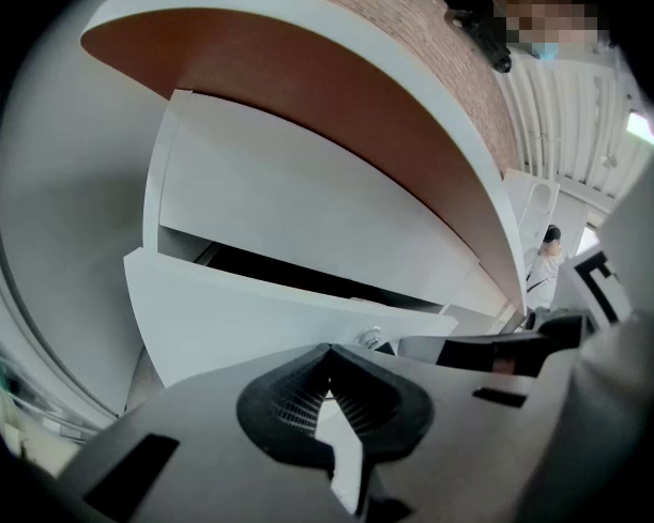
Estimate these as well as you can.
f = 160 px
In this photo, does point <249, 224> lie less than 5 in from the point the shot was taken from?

Yes

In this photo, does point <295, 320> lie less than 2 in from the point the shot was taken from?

No

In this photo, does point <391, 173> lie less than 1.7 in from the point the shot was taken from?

No

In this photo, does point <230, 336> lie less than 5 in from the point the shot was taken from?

Yes

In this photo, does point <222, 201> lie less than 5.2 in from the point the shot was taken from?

Yes

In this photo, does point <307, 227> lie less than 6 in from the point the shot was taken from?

Yes

